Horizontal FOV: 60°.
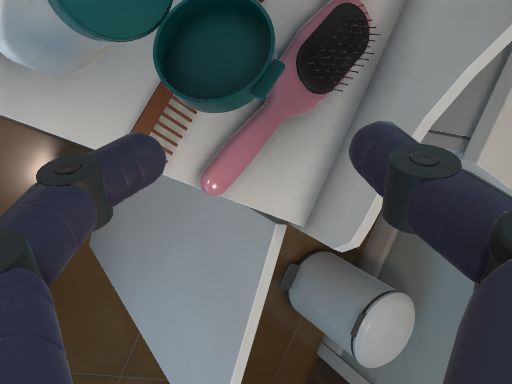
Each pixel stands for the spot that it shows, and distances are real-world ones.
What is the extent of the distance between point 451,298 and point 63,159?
151.0cm

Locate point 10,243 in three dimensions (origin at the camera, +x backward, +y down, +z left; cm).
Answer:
(-9.0, 1.0, 5.0)

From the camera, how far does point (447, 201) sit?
0.321ft

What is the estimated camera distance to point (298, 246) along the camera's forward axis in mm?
1545

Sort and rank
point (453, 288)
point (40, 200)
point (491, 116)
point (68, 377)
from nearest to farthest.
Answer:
point (68, 377)
point (40, 200)
point (491, 116)
point (453, 288)

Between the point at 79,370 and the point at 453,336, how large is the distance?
1117 millimetres

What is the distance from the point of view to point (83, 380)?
125.3 centimetres

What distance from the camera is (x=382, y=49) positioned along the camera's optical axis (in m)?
0.467

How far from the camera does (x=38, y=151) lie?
1.032 m

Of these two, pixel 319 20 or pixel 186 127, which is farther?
pixel 319 20

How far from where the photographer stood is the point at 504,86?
487mm

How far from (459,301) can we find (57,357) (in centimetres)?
152.3

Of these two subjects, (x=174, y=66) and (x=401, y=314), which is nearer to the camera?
(x=174, y=66)

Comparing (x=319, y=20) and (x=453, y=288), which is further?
(x=453, y=288)

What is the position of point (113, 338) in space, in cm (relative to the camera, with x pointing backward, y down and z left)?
(-126.5, 41.8, 40.6)

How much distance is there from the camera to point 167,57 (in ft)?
0.516

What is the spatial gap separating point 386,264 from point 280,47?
138.5 centimetres

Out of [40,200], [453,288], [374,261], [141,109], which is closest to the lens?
[40,200]

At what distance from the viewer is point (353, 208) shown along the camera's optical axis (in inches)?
17.09

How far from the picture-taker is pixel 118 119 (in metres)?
0.345

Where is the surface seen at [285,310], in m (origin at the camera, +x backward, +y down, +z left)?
(-1.596, 0.426, -0.106)

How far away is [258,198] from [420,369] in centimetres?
125.8

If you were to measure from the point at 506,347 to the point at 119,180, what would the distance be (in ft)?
0.315
